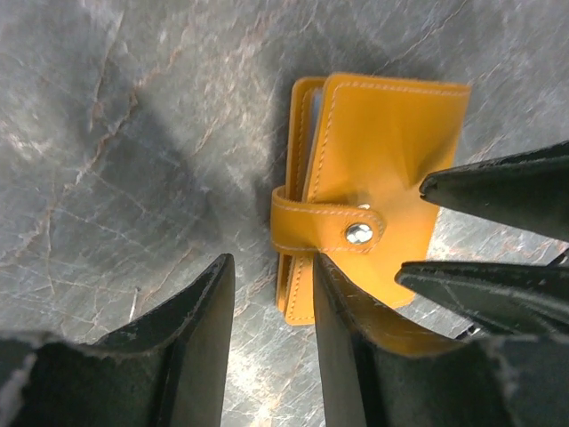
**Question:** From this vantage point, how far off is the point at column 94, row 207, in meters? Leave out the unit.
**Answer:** 0.129

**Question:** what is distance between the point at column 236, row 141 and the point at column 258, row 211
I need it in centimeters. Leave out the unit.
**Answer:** 3.0

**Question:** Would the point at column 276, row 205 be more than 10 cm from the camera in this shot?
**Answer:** yes

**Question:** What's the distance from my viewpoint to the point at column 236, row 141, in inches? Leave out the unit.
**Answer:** 5.5

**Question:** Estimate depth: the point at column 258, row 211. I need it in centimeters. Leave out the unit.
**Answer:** 15.6

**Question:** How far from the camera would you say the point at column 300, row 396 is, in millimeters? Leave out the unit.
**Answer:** 215

